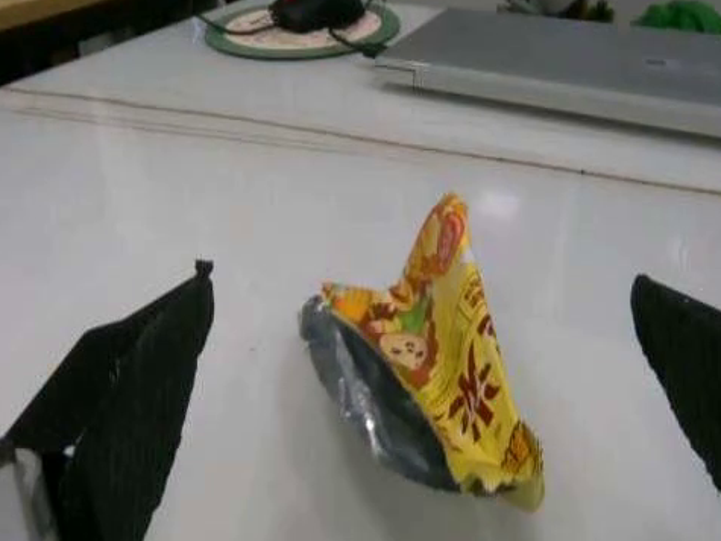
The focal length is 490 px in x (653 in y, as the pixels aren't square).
<question>Give me the depth of the point at (123, 388). Report lengths in centimetres.</question>
<answer>The range from the camera to the point at (123, 388) is 7.9cm.</answer>
<question>From where this photo was taken, how far away is the point at (340, 446) in centimetres?</question>
<answer>The point at (340, 446) lies at roughly 15.5cm from the camera.</answer>
<question>Which sits closer to the camera, the point at (407, 438) or the point at (293, 427), in this frame?</question>
<answer>Checking the point at (407, 438) against the point at (293, 427), the one with less depth is the point at (407, 438).</answer>
<question>Pick the farther one: the point at (108, 139) or the point at (612, 471).</question>
<answer>Of the two, the point at (108, 139) and the point at (612, 471), the farther is the point at (108, 139).</answer>
